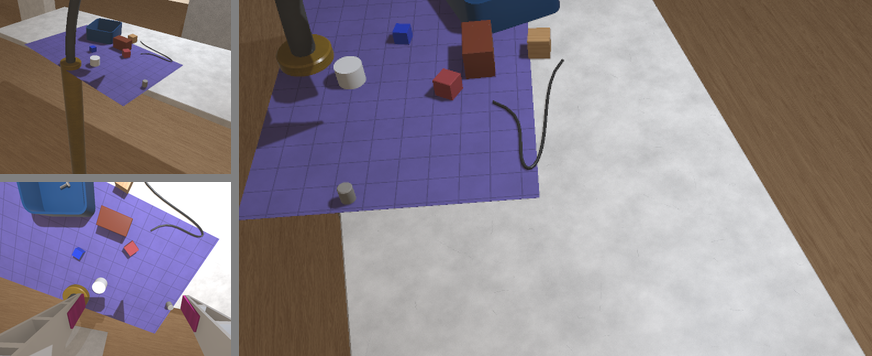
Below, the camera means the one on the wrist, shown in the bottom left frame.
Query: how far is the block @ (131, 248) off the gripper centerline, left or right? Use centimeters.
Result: From here, 0.5 centimeters left.
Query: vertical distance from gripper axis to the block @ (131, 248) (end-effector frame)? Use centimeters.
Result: 0.2 centimeters up.
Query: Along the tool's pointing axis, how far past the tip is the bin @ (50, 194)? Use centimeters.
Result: 27.2 centimeters.
